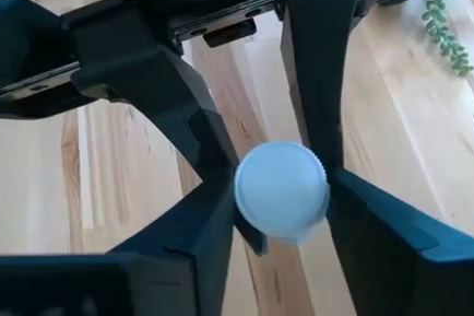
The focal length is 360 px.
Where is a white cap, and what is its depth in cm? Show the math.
Location: (282, 188)
Edge pixels: (281, 142), (281, 240)
Size in pixels = 240 − 142 = 98 px
Actual size ≈ 2.6 cm
Distance from the camera = focal length × actual size ÷ size in pixels = 360 × 2.6 ÷ 98 = 9.6 cm
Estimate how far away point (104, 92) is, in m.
0.11
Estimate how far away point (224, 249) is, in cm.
8.4
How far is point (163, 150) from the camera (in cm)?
33.4
